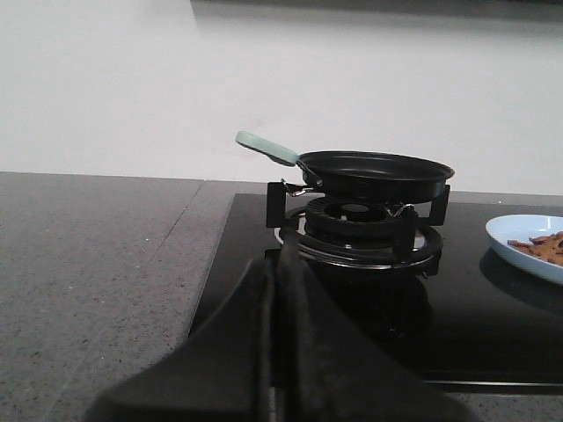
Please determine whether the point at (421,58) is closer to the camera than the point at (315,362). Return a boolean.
False
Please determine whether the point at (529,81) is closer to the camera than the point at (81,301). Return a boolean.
False
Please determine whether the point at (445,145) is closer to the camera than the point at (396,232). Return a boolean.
False
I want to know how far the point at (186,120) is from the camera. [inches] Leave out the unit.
28.5
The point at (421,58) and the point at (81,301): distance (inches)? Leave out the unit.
23.8
